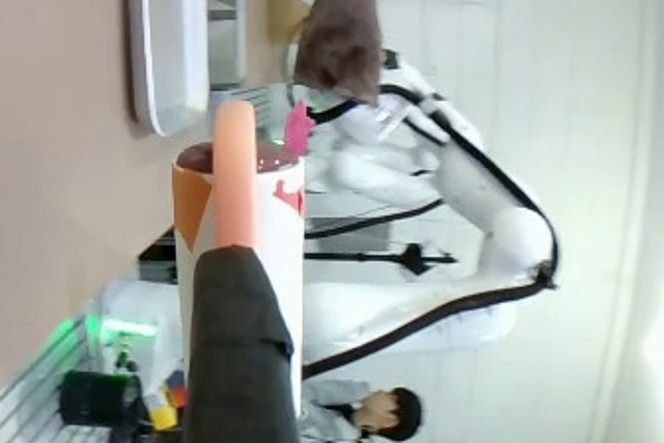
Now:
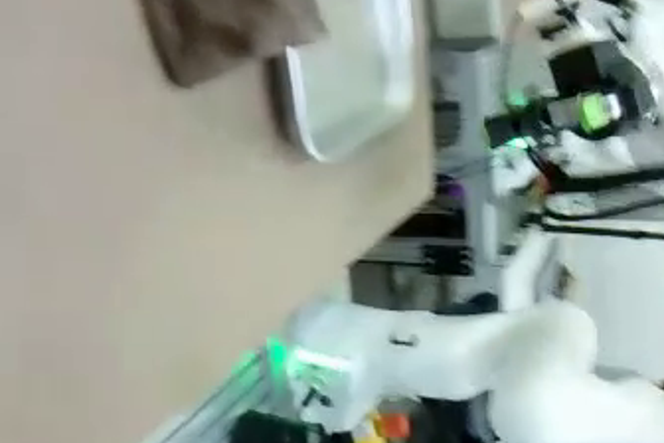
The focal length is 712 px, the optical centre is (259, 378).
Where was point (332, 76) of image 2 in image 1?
[161, 74]
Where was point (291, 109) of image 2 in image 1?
[141, 91]
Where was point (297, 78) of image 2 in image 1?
[148, 66]
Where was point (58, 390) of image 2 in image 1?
[5, 267]
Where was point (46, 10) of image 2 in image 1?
out of view
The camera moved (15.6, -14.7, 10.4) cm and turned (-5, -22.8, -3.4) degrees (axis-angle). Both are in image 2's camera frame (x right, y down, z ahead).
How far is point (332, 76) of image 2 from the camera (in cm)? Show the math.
Same point in image 1: (161, 74)
Lens distortion: too large to triangulate
Depth ≈ 69.7 cm
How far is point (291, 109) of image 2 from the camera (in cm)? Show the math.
Same point in image 1: (141, 91)
Lens distortion: too large to triangulate
Depth ≈ 61.6 cm
